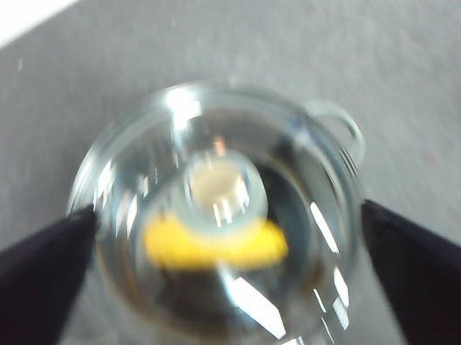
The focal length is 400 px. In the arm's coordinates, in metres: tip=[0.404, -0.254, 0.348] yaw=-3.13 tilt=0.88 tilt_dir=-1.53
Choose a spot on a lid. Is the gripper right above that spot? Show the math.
Lid: pixel (221, 191)
Where the gripper would land: (242, 312)
Error right in the picture ≈ -0.011 m
Error up in the picture ≈ 0.068 m
Picture right, in the arm's axes = (cos(yaw), sin(yaw)) = (cos(-3.13), sin(-3.13)) = (-1.000, -0.012)
Picture up, in the arm's axes = (-sin(yaw), cos(yaw)) = (0.012, -1.000)
Move = error right × picture right + error up × picture up = -0.011 × (-1.000, -0.012) + 0.068 × (0.012, -1.000) = (0.012, -0.068) m
New position = tip + move = (0.404, -0.254) + (0.012, -0.068) = (0.416, -0.322) m
Length of the move = √(0.012² + (-0.068)²) = 0.069 m
Lined up (within 0.02 m)? 0.069 ≥ 0.02, so no
